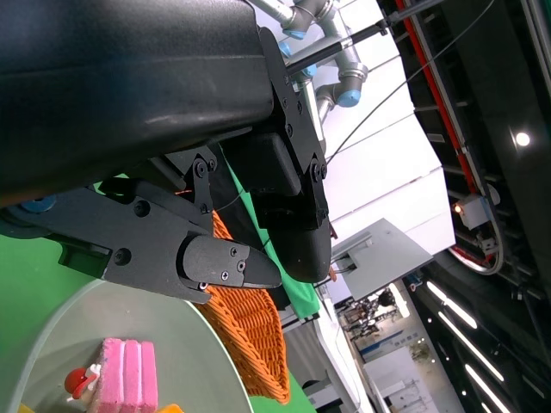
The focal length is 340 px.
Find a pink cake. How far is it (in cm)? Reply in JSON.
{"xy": [126, 382], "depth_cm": 18.5}
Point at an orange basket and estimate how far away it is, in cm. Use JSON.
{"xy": [244, 317], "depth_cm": 50.3}
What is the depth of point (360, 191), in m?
1.980
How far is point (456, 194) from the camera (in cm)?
519.7
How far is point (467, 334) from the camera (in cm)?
545.3
